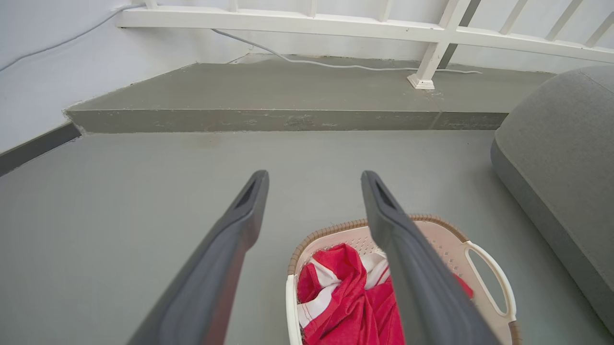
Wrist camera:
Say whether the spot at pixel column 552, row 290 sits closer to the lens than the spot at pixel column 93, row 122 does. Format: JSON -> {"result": true}
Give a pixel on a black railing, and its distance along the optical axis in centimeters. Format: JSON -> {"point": null, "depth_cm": null}
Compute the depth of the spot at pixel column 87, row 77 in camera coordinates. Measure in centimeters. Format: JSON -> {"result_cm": 54.5}
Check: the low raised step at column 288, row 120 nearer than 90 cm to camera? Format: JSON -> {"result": true}
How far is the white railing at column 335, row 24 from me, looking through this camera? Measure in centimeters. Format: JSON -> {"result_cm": 59.6}
